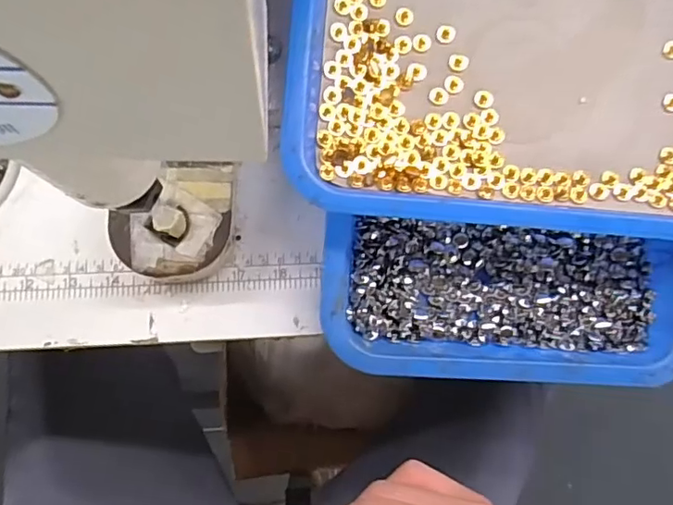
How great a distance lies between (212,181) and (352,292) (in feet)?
0.348

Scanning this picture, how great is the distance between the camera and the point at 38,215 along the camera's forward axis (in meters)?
0.342

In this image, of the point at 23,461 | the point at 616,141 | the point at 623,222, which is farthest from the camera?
the point at 23,461

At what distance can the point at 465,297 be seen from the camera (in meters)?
0.351

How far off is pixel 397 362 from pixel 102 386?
294 millimetres

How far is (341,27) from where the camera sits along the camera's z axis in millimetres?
333

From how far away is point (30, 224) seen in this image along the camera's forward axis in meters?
0.340

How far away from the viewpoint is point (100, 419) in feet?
1.553

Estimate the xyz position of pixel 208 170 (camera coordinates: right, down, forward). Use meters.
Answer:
(-0.075, -0.048, 0.323)

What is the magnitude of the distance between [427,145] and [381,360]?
12.9 cm

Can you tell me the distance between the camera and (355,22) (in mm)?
335

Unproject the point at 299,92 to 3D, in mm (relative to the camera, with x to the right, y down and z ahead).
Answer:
(-21, -87, 305)

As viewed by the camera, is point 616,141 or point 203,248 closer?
point 203,248

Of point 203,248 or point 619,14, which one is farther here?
point 619,14

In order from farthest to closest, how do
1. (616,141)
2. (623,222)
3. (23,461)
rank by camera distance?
(23,461) → (616,141) → (623,222)

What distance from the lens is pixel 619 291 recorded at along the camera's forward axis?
13.90 inches

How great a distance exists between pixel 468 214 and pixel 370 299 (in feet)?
0.254

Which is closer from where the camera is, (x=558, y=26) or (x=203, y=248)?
(x=203, y=248)

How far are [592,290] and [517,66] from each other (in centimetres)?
14.6

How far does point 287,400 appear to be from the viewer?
2.798 feet

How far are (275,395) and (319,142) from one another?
2.001ft

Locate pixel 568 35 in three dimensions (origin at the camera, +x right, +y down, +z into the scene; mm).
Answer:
(142, -133, 352)

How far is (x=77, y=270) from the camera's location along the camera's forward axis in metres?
0.338
